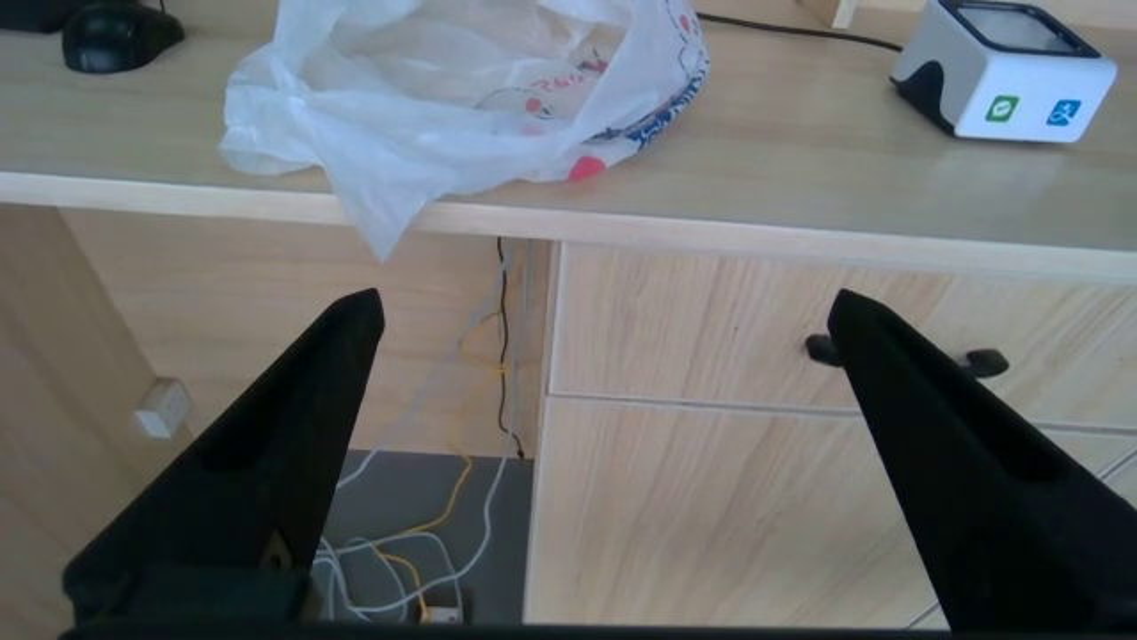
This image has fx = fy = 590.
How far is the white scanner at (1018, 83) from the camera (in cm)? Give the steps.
Actual size ≈ 13.7 cm
Edge pixels: (915, 29), (1089, 121)
Size in the image = √((1089 − 915)² + (121 − 29)²) = 197 px
Distance = focal length × actual size / size in the image = 590 × 13.7 / 197 = 41.0 cm
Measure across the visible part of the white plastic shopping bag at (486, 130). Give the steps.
Actual size ≈ 23.6 cm
Edge pixels: (224, 130), (661, 130)
Size in the image = 661 − 224 = 437 px
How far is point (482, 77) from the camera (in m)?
0.431
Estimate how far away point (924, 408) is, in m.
0.100
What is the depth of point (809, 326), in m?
0.366
